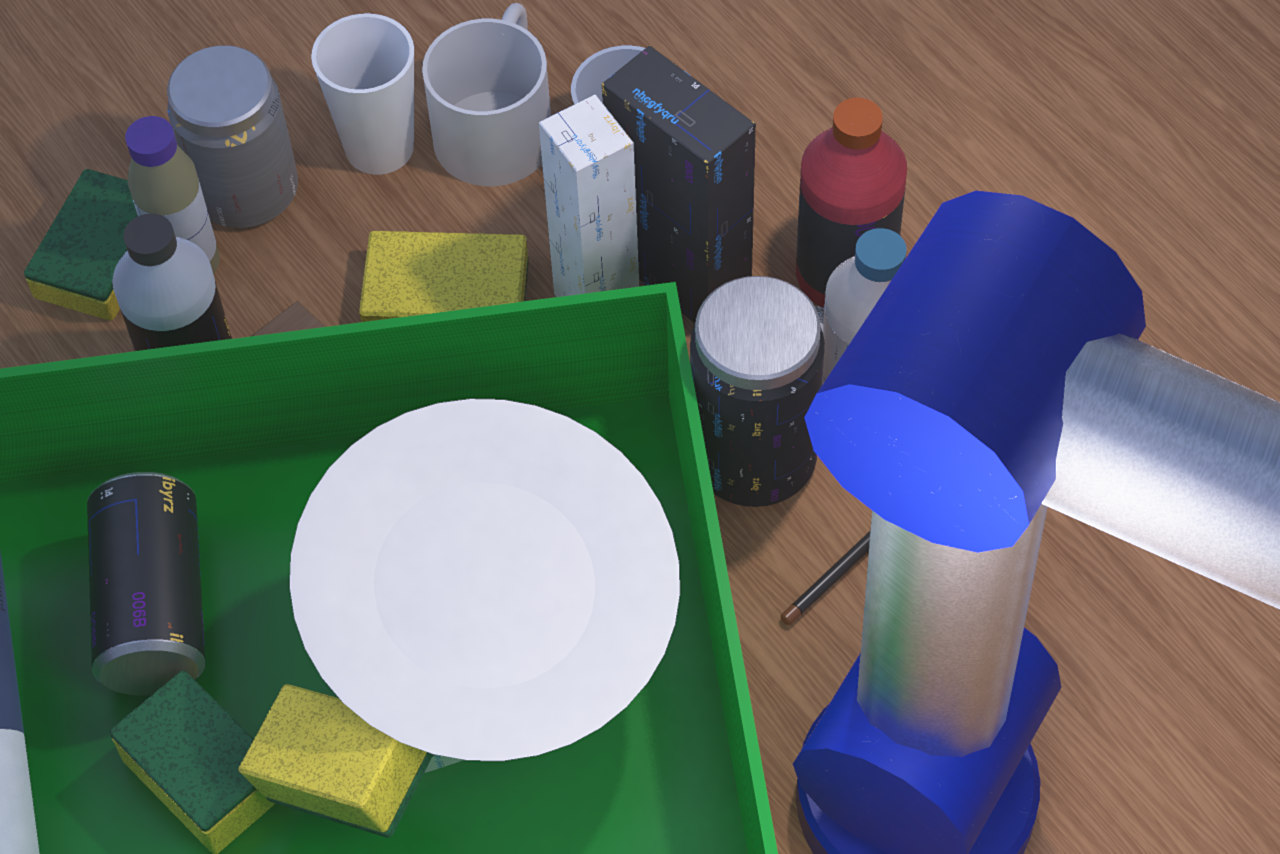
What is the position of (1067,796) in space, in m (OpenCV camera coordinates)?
(0.250, 0.216, 1.492)

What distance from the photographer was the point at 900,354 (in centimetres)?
105.2

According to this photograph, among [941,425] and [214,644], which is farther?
[214,644]

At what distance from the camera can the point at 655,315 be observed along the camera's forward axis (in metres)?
1.560

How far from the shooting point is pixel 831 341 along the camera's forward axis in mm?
1568

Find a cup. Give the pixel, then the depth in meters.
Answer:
(371, 112), 1.674 meters

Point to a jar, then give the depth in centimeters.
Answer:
(757, 387), 148.0 centimeters

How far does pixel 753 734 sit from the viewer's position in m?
1.386

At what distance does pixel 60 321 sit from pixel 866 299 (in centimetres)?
54.2

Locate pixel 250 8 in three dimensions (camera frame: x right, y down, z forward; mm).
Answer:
(-278, -299, 1824)

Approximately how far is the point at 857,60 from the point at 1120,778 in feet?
1.838

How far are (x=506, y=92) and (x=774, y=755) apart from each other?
530mm

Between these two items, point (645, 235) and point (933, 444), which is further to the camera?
point (645, 235)

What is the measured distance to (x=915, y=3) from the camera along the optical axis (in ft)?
5.944

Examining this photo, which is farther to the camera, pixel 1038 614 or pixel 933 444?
pixel 1038 614

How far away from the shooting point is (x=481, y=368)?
158.3cm

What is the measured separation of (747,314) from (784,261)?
21.0 cm

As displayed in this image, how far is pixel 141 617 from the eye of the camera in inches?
58.67

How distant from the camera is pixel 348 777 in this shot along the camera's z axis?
1.405 meters
